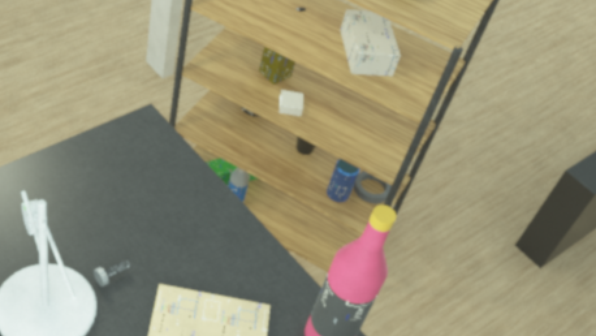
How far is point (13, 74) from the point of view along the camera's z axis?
277.6cm

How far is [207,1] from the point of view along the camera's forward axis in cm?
214.2

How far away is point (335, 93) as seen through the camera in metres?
2.346

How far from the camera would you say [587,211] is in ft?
8.278

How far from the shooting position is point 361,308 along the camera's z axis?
1.186 meters

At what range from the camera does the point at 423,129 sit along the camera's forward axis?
200.0 centimetres

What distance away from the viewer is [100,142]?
147.3 centimetres
